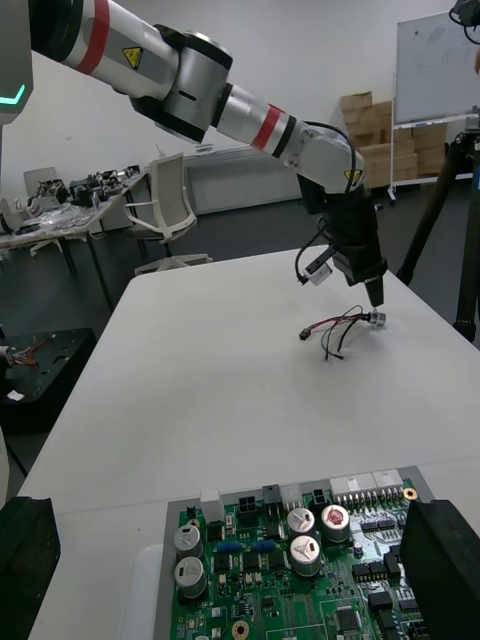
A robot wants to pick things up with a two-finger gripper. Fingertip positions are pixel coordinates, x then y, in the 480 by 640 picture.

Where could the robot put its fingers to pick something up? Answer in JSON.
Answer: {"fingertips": [[293, 489], [315, 618]]}

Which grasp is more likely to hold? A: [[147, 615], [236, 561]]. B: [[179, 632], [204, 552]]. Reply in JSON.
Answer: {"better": "A", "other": "blocked"}

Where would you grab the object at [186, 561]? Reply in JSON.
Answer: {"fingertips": [[157, 581], [229, 589]]}

